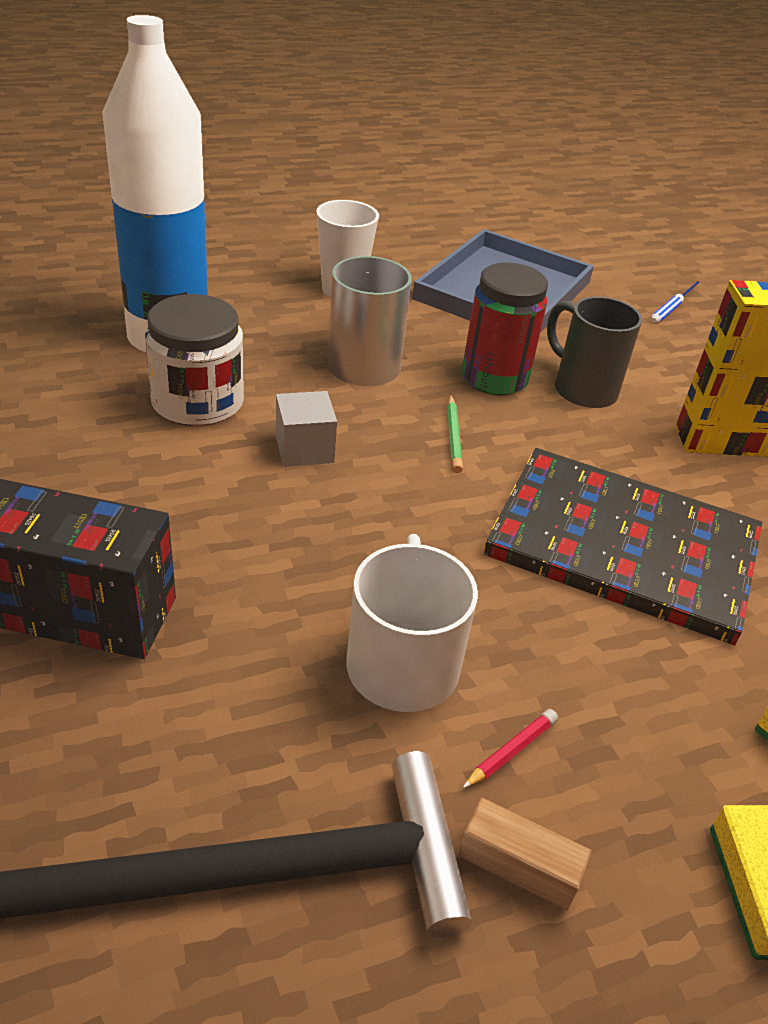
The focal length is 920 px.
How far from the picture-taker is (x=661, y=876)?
0.583 metres

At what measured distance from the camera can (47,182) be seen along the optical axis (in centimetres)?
125.9

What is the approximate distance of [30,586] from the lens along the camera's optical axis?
2.107 feet

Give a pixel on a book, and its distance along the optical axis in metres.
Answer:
(630, 544), 0.789 metres

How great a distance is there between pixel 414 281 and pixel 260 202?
0.315m

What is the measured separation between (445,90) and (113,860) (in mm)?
1552

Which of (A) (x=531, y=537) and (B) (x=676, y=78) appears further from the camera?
(B) (x=676, y=78)

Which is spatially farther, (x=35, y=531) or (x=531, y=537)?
(x=531, y=537)

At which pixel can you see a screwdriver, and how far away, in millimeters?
(669, 306), 1126 millimeters

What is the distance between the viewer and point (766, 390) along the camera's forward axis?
2.872 ft

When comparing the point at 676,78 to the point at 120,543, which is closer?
the point at 120,543

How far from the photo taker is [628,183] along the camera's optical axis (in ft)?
4.739

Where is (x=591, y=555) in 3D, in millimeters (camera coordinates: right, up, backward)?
(174, -37, -774)

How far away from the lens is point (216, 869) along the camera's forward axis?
21.10 inches

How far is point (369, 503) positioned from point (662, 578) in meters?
0.259

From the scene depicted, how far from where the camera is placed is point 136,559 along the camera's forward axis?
621 mm

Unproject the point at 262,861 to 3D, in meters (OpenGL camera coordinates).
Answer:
(-0.071, -0.206, -0.541)

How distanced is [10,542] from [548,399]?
56.9cm

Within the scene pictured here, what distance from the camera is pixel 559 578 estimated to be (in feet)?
2.520
